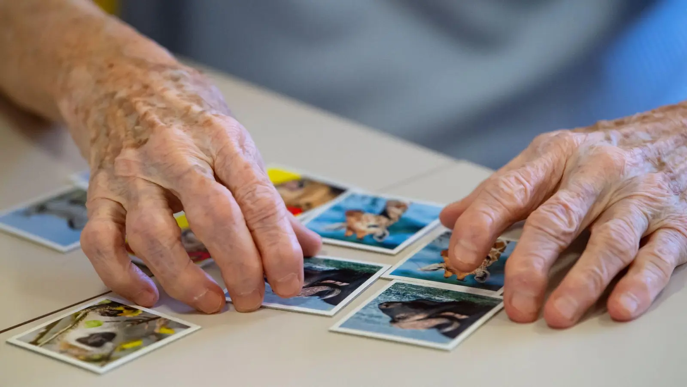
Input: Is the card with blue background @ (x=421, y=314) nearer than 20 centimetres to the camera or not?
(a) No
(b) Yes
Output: (a)
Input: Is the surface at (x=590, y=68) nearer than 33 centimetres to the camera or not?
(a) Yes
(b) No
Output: (b)
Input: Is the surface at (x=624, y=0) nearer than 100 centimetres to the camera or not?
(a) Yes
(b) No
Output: (a)
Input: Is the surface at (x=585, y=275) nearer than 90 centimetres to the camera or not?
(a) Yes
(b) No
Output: (a)
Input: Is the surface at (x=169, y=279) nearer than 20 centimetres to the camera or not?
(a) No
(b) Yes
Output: (a)
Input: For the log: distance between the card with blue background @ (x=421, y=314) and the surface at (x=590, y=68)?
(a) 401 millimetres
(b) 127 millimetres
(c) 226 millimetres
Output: (c)
